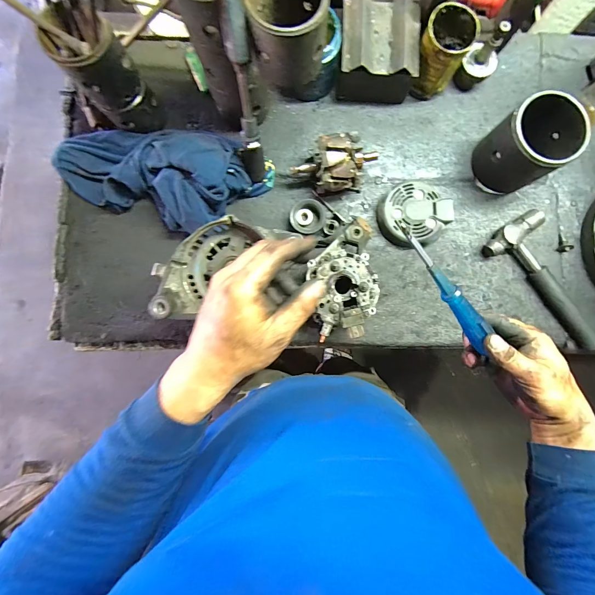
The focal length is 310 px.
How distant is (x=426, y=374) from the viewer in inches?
50.63

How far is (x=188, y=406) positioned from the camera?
0.27 meters

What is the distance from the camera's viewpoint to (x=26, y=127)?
1.47m

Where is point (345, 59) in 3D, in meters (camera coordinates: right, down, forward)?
(0.076, -0.367, 0.453)

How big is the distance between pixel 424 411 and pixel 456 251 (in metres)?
0.98

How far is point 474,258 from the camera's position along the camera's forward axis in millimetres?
518

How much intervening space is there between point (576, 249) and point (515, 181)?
0.17 meters

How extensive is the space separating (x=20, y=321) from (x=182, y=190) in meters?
1.37

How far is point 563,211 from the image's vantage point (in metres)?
0.52

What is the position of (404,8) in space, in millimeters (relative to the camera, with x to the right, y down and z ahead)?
(163, -438, 436)

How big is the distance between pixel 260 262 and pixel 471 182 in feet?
1.54

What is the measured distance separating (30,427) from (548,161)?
76.94 inches

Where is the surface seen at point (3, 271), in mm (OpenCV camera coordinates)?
(-1305, -123, 1486)

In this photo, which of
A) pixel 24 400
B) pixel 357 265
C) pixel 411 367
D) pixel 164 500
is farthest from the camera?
pixel 24 400

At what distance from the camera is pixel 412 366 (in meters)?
1.28

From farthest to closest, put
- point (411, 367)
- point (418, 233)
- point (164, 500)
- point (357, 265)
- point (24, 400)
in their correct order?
point (24, 400) → point (411, 367) → point (418, 233) → point (357, 265) → point (164, 500)

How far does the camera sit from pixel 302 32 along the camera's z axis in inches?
12.16

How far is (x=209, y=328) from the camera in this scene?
266mm

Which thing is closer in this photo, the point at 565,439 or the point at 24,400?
the point at 565,439

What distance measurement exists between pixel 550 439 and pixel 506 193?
0.40m

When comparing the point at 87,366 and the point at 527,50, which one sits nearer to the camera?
the point at 527,50

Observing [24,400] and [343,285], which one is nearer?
[343,285]

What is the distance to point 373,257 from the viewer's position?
1.725ft
